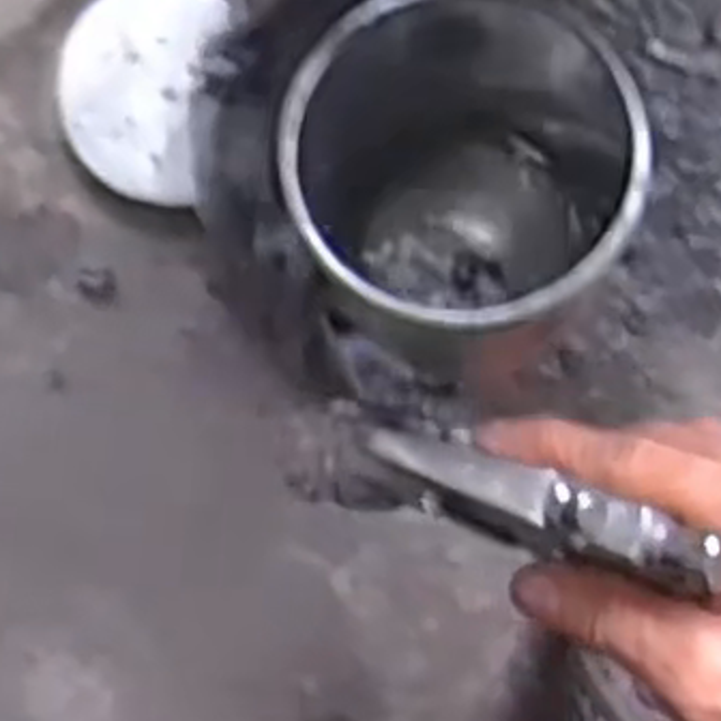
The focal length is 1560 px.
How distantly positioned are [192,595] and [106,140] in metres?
0.172

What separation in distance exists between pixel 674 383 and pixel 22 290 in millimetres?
248

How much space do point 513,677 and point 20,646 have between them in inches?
7.27

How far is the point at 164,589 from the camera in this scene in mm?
592

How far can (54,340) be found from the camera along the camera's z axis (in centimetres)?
57.3

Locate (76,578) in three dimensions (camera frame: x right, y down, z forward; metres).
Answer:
(-0.105, 0.080, 0.585)

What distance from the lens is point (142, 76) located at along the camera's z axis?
552 mm

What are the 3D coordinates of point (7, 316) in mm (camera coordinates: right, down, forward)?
(-127, -16, 571)

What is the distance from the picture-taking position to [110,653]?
0.591 m

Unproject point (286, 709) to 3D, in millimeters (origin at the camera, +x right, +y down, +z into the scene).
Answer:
(-28, 132, 600)

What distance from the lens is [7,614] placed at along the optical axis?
58.1 centimetres

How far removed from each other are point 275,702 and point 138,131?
0.221 m

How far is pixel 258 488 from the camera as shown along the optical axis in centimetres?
59.0

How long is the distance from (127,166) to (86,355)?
0.071 m

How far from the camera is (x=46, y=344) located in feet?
1.878

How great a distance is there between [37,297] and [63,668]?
138 millimetres

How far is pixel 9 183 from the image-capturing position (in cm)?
56.5

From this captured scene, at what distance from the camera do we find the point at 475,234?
43.4cm
